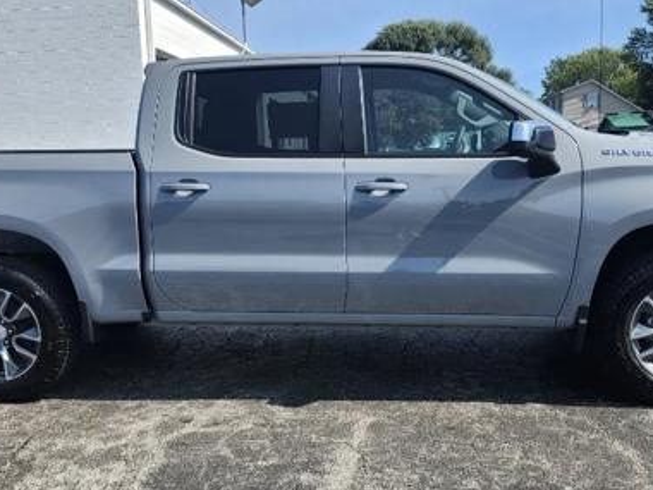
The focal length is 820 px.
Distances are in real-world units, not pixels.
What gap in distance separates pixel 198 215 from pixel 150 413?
114 cm

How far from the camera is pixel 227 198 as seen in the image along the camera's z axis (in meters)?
4.50

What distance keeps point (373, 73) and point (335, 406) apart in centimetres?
188

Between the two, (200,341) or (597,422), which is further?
(200,341)

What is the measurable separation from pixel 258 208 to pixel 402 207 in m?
0.79

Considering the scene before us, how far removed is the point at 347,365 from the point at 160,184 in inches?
69.1

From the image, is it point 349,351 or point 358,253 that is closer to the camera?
point 358,253

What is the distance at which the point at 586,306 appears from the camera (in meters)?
4.47

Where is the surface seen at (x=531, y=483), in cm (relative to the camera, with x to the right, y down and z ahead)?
(90, 105, 359)

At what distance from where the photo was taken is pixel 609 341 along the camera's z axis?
4.45m

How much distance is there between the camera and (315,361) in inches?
215

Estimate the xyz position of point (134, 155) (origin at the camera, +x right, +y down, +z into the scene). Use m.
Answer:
(-1.08, -0.50, 4.61)

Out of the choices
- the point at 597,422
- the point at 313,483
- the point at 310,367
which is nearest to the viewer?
the point at 313,483

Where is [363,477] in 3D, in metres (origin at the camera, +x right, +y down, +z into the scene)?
(0.17, 1.05, 3.65)

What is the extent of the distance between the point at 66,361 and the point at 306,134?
6.27 ft

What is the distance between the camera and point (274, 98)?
15.3ft

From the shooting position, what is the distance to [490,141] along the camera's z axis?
14.7 ft

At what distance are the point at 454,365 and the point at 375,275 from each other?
4.05ft

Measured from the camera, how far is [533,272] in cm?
442

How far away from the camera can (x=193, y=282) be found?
458cm

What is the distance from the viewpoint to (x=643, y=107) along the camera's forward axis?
5612cm

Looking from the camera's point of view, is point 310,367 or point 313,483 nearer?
point 313,483

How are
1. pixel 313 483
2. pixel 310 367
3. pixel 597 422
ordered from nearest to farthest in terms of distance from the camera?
pixel 313 483 < pixel 597 422 < pixel 310 367
